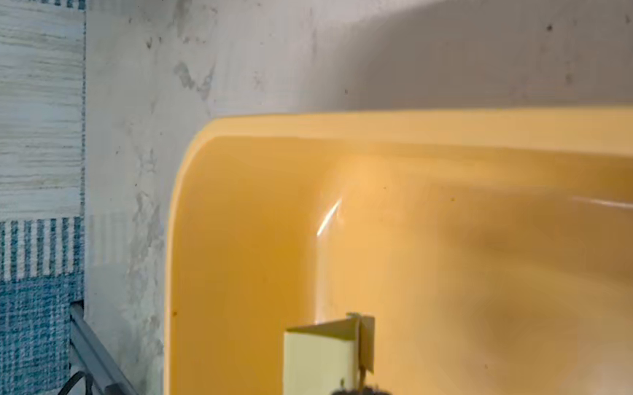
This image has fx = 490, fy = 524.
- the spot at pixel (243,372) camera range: 0.21 metres
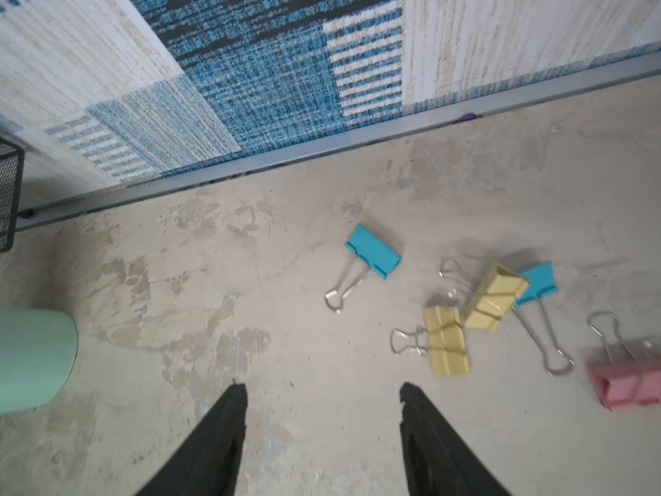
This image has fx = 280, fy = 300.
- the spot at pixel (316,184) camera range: 0.32 metres
